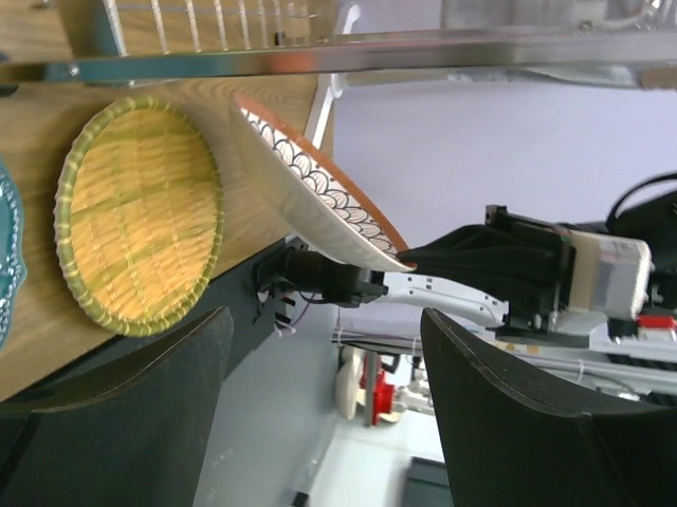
If someone accidentally deleted half the image and the woven plate near (x=140, y=210) survived, which half went, right or left? Answer: Right
The woven plate near (x=140, y=210) would linger in the frame longest under a pan in which direction, right or left? Answer: Left
